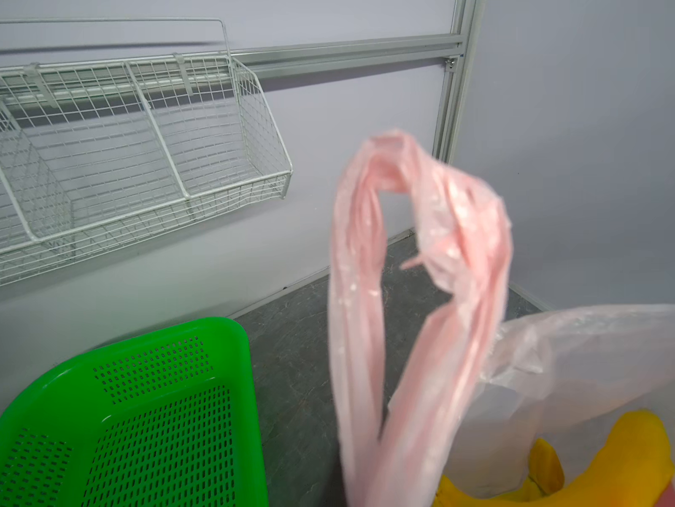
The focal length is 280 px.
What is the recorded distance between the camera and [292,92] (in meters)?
0.449

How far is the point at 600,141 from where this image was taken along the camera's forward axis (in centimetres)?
42.3

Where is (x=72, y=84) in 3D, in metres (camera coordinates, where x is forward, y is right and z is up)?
(0.315, -0.275, 0.165)

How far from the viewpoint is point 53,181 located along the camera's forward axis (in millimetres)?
359

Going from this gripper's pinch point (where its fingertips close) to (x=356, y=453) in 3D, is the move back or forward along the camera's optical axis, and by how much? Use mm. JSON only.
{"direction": "back", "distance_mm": 24}

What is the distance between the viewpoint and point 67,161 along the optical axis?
0.357m

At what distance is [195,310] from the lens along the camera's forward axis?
548 mm

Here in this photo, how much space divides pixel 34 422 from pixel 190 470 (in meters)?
0.191

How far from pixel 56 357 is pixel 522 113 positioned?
2.851ft

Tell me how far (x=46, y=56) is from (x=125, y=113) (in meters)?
0.071

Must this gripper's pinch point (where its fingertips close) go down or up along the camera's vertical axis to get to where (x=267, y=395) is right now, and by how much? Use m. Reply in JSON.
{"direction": "down", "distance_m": 0.154}

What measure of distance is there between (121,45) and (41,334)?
390 mm

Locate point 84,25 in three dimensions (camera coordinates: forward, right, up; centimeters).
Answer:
(30.5, -25.5, 21.7)

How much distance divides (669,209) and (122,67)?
0.729m

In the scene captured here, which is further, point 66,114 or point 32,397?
point 32,397

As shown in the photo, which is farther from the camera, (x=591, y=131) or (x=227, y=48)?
(x=591, y=131)

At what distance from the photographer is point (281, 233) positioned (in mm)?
566

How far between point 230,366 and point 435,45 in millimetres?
622

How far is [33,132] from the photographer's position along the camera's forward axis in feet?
1.085

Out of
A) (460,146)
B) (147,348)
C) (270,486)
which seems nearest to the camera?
(270,486)

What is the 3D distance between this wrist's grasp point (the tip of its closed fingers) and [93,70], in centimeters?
41.1

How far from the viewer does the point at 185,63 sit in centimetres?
34.9

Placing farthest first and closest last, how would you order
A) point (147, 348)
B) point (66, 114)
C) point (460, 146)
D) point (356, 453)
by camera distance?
point (460, 146) > point (147, 348) > point (66, 114) > point (356, 453)

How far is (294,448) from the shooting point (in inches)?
15.42

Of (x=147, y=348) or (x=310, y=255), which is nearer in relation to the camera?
(x=147, y=348)

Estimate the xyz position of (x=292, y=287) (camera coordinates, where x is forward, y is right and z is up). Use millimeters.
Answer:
(609, -93, -67)

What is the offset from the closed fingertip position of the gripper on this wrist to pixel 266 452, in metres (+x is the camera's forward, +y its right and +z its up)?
(0.296, -0.100, -0.200)
